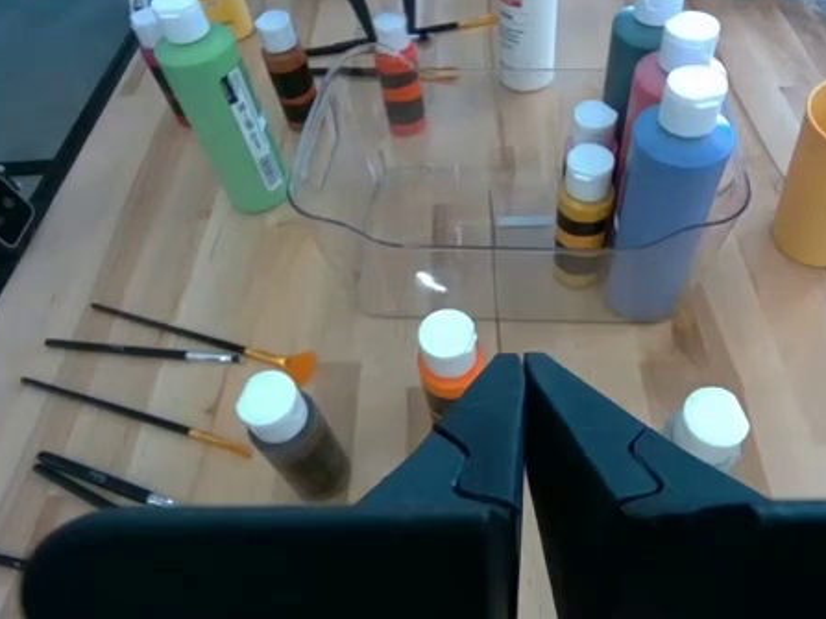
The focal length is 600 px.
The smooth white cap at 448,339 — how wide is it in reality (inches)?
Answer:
1.0 in
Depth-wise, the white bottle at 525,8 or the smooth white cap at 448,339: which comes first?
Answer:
the smooth white cap
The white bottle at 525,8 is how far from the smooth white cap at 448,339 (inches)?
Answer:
12.7 in
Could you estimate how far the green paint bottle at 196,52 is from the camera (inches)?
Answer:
14.4 in
